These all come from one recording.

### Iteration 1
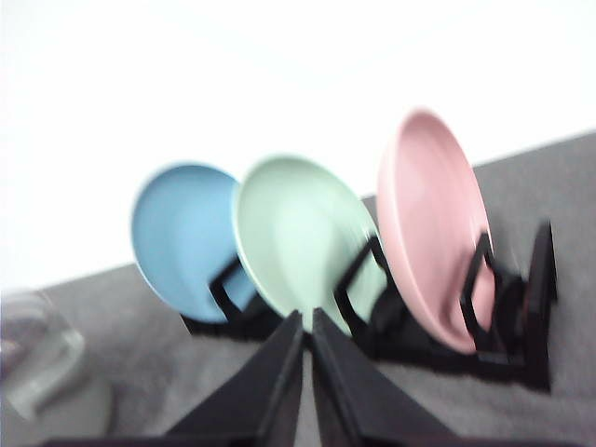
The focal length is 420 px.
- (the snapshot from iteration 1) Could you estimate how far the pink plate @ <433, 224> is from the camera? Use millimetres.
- around 406 millimeters
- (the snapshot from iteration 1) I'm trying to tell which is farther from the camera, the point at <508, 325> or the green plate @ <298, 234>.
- the green plate @ <298, 234>

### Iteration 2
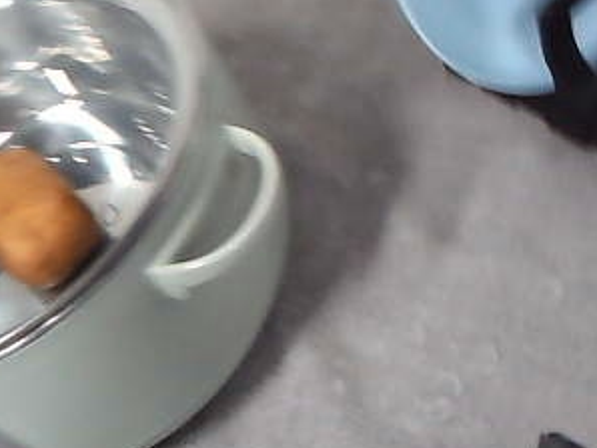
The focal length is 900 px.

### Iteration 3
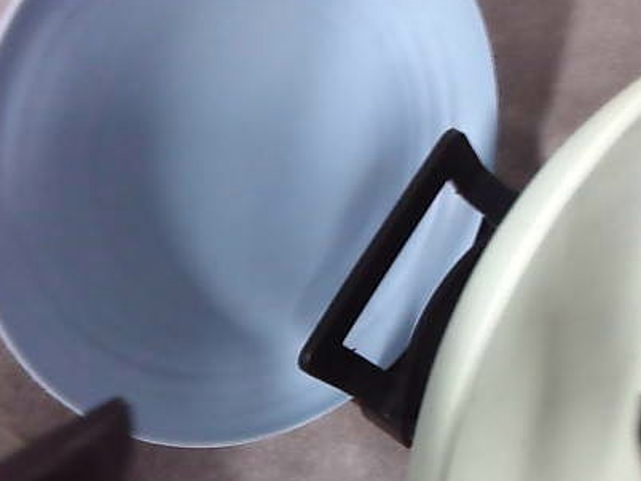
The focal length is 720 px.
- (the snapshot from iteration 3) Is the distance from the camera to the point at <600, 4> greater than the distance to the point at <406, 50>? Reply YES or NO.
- YES
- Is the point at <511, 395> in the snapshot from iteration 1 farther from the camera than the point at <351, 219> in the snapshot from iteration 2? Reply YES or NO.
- NO

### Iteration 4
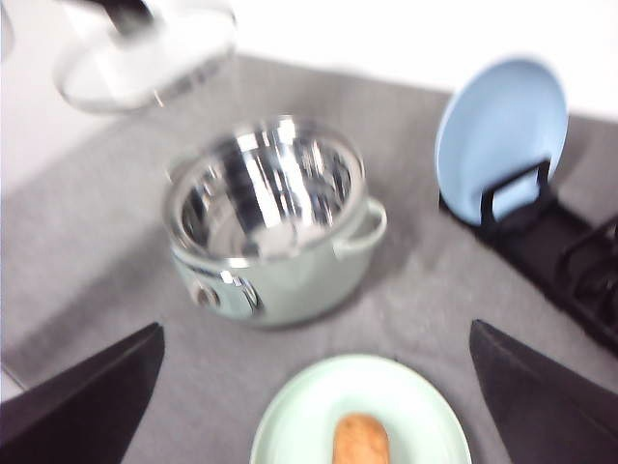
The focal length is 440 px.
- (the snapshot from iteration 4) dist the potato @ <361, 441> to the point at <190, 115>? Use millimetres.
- around 734 millimeters
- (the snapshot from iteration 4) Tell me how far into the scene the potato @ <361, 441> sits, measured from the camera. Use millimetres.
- around 384 millimeters
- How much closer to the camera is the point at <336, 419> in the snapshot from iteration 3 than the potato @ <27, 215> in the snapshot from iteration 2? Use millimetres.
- 92 millimeters
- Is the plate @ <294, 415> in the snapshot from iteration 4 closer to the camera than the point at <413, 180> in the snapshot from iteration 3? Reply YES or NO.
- NO
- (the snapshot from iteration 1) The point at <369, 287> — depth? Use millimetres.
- around 475 millimeters
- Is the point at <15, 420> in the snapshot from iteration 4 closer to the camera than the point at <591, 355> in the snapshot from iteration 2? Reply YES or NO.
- YES
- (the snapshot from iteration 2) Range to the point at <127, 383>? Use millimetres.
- around 371 millimeters
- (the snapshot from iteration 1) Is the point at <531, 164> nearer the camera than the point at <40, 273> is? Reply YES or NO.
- YES
